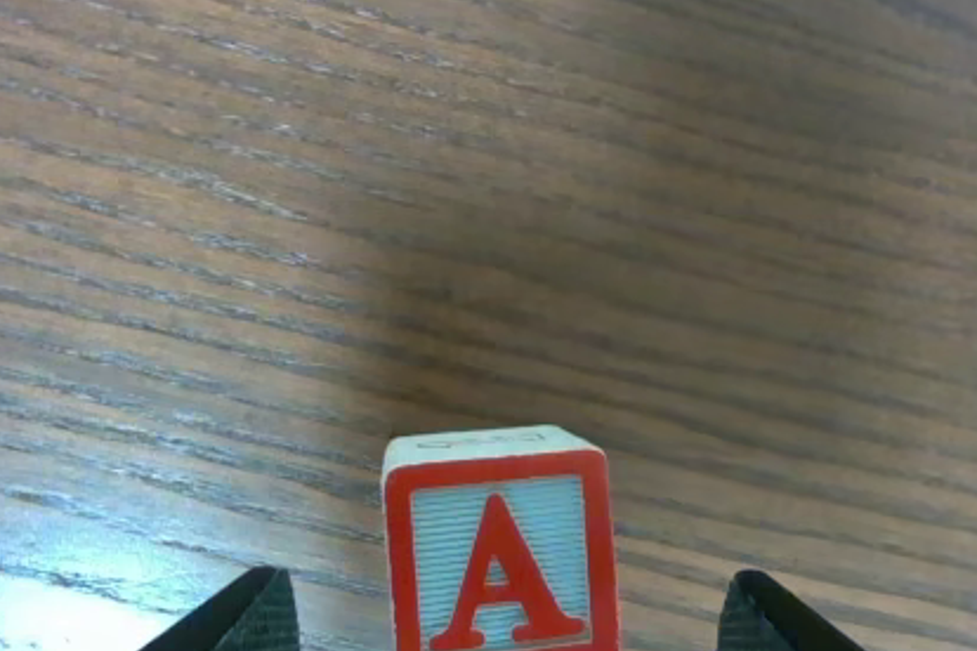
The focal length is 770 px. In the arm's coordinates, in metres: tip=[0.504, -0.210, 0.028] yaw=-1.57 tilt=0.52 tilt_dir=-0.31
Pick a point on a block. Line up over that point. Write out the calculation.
Block: pixel (499, 491)
Spot straight below the gripper: (493, 607)
Offset right in the picture ≈ 0.000 m
Offset up in the picture ≈ 0.014 m
Picture right, in the arm's axes = (cos(yaw), sin(yaw)) = (cos(-1.57), sin(-1.57)) = (0.001, -1.000)
Picture up, in the arm's axes = (-sin(yaw), cos(yaw)) = (1.000, 0.001)
Move = offset right × picture right + offset up × picture up = 0.000 × (0.001, -1.000) + 0.014 × (1.000, 0.001) = (0.014, 0.000) m
New position = tip + move = (0.504, -0.210) + (0.014, 0.000) = (0.518, -0.210) m
Length of the move = √(0.014² + 0.000²) = 0.014 m
Lined up to begin with (within 0.02 m)? 0.014 < 0.02, so yes
